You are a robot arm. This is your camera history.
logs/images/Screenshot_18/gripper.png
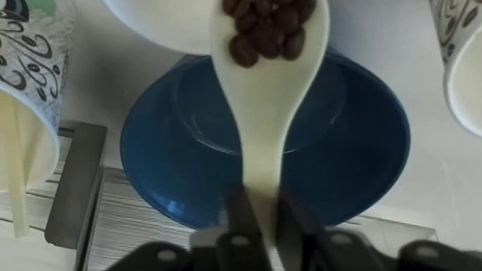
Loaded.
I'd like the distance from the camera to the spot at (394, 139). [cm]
32.5 cm
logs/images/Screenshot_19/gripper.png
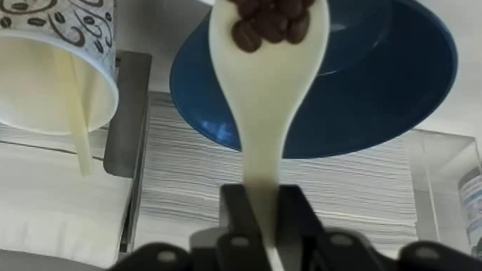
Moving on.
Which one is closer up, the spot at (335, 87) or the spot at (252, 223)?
The spot at (252, 223)
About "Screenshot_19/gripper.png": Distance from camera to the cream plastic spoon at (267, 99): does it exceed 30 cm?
No
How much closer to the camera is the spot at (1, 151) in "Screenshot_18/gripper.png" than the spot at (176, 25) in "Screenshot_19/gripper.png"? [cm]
10.8 cm
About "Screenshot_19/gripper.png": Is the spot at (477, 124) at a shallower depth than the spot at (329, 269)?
No
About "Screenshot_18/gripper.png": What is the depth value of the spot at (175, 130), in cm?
37.2 cm
